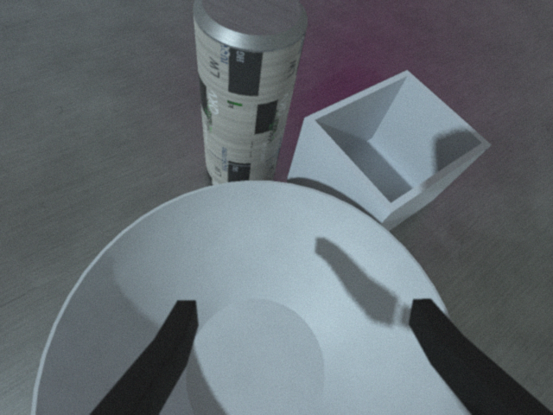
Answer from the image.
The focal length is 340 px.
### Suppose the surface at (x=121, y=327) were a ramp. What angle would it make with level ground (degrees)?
49 deg

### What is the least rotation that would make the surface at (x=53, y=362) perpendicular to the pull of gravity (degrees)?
70 deg

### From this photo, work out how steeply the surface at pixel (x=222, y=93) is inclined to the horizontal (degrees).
90 deg

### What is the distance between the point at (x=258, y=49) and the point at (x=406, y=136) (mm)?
164 mm

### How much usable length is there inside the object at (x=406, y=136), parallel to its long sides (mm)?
86 mm

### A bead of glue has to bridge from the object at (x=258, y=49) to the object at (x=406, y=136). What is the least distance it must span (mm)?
10 mm

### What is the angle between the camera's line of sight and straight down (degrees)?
30 deg

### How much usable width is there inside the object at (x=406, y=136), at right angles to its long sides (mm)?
68 mm

